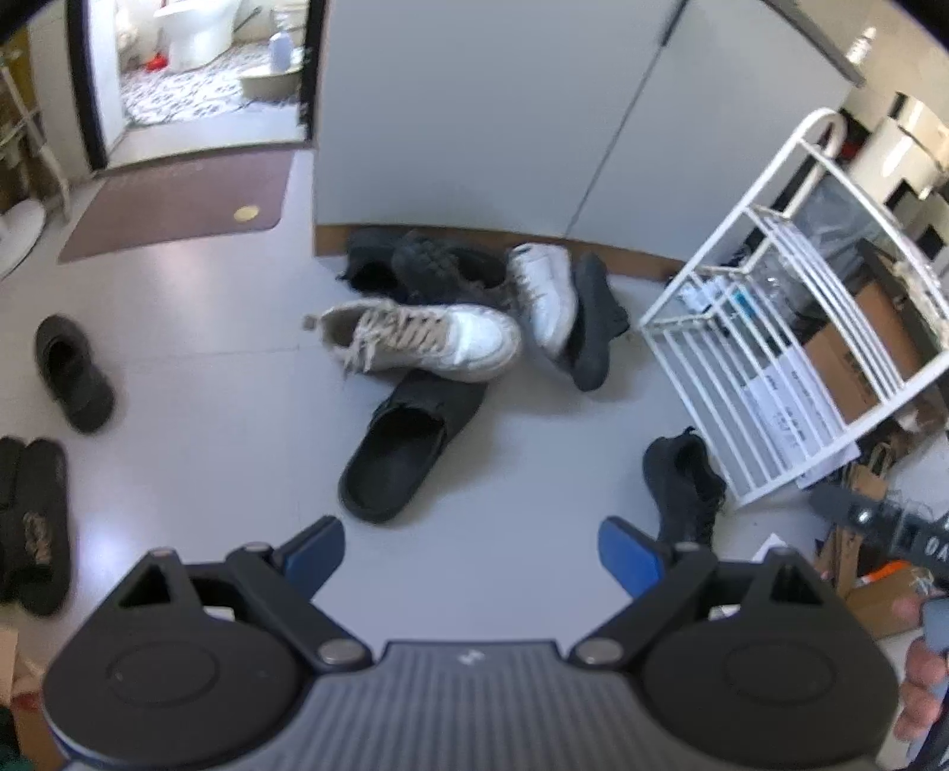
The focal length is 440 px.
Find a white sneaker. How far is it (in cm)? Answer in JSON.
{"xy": [469, 344], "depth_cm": 56.1}
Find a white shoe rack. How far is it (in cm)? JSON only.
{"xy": [713, 351], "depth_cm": 87.3}
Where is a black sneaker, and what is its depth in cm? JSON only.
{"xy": [687, 491], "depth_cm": 58.0}
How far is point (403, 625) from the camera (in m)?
0.503
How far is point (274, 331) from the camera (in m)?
0.659
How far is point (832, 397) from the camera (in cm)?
79.2
